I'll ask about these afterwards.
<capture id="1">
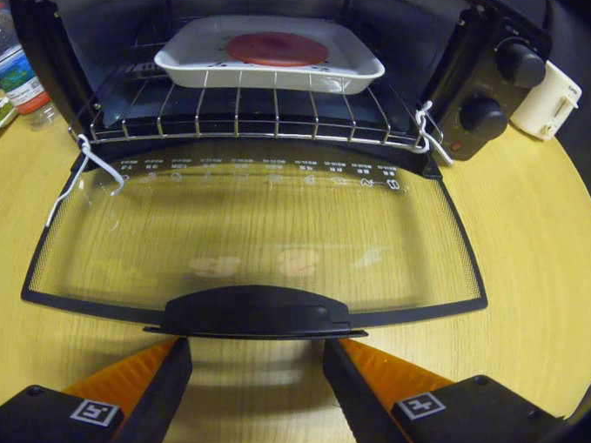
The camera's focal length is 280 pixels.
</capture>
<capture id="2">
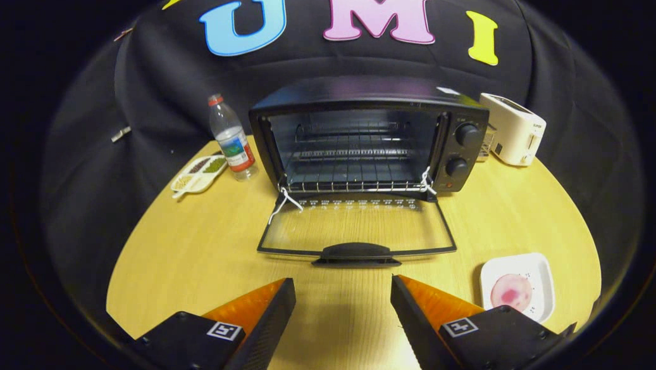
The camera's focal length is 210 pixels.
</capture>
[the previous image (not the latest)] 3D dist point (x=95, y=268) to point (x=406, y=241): 8.2 inches
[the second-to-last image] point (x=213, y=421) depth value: 4.3 inches
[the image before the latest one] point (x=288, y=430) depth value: 4.4 inches
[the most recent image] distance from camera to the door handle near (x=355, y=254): 8.7 inches
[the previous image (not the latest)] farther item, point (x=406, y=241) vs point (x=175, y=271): point (x=406, y=241)
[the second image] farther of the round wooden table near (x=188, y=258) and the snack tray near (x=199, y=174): the snack tray
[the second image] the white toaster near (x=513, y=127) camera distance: 11.6 inches
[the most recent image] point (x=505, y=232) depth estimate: 9.0 inches
